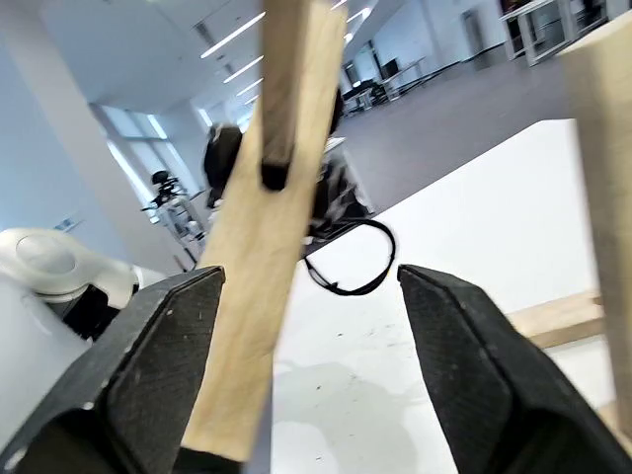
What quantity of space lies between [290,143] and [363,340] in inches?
12.19

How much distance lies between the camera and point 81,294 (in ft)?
0.87

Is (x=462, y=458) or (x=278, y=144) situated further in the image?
(x=278, y=144)

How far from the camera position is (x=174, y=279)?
0.257ft

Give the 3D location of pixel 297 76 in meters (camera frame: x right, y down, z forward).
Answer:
(-0.007, -0.080, 0.135)

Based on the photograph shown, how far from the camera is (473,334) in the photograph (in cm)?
6.1

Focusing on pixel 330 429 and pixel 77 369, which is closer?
pixel 77 369

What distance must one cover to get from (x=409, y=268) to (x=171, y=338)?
2.75 inches

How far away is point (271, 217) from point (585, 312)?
0.28 m

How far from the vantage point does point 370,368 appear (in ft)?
1.18

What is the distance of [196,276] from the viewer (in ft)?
0.28

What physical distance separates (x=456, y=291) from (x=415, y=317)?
0.079ft

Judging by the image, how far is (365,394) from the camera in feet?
1.09

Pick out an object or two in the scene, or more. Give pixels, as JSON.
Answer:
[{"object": "black cable", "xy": [340, 291]}]

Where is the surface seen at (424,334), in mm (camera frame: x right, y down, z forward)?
(31, 23, 85)

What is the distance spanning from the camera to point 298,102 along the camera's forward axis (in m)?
0.15

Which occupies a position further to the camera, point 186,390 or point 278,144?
point 278,144

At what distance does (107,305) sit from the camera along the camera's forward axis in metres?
0.28
